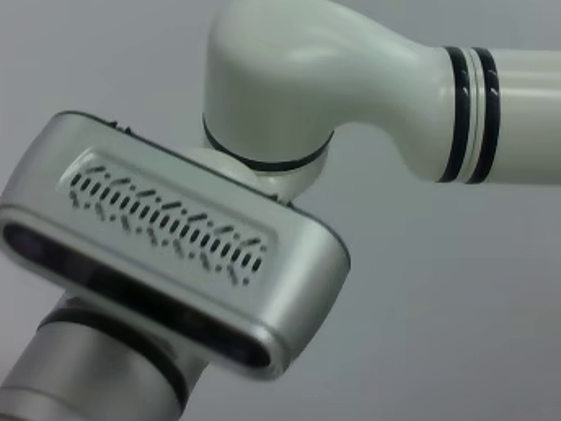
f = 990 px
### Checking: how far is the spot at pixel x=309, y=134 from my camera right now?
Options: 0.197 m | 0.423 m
0.423 m

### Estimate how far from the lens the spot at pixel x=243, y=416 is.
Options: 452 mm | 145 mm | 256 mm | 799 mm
799 mm

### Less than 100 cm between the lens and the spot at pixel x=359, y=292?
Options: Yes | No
Yes

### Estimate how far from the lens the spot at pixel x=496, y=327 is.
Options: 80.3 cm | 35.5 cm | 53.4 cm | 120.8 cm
80.3 cm

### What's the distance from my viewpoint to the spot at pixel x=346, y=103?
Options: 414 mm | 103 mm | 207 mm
414 mm

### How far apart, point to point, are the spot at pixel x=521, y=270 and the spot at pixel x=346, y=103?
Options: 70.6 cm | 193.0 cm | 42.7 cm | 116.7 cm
42.7 cm

